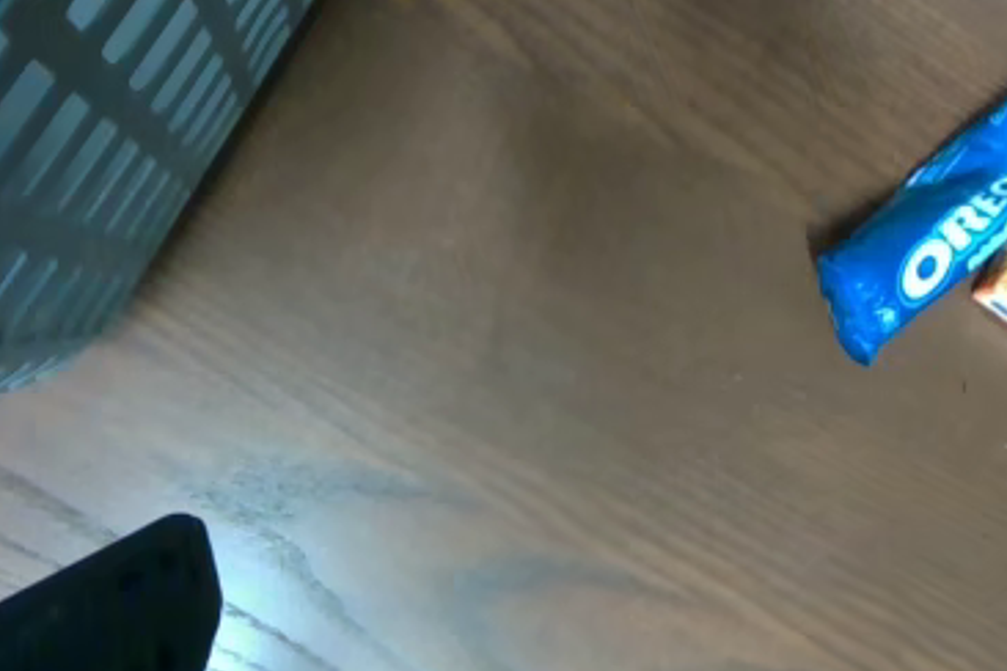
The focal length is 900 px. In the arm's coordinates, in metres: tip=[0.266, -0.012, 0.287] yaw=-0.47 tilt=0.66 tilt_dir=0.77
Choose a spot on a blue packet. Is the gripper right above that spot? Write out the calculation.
Blue packet: at (969, 199)
Where the gripper would land: (457, 436)
Gap right in the picture ≈ 0.225 m
Gap up in the picture ≈ 0.110 m
Picture right, in the arm's axes = (cos(yaw), sin(yaw)) = (cos(-0.47), sin(-0.47)) = (0.892, -0.453)
Picture up, in the arm's axes = (-sin(yaw), cos(yaw)) = (0.453, 0.892)
Move = gap right * picture right + gap up * picture up = 0.225 * (0.892, -0.453) + 0.110 * (0.453, 0.892) = (0.251, -0.004) m
New position = tip + move = (0.266, -0.012) + (0.251, -0.004) = (0.517, -0.016) m
Length of the move = sqrt(0.251^2 + (-0.004)^2) = 0.251 m
Lined up (within 0.02 m)? 0.251 >= 0.02, so no
